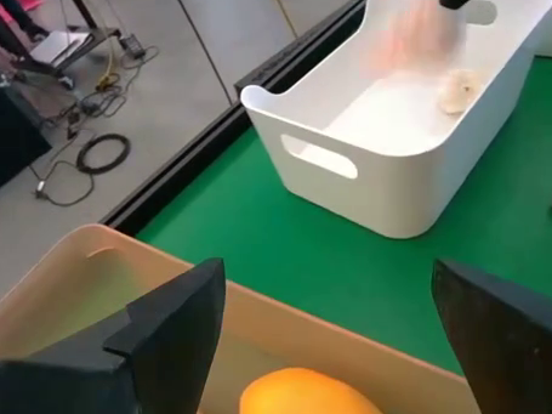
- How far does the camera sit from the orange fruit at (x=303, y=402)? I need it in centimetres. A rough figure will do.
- 16 centimetres
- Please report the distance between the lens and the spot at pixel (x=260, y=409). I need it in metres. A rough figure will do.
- 0.16 metres
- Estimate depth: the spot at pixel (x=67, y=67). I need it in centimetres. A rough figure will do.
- 273 centimetres
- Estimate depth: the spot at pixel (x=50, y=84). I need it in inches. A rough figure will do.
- 104 inches
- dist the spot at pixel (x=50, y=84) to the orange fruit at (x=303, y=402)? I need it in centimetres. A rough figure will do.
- 301 centimetres
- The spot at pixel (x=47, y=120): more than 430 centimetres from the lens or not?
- No
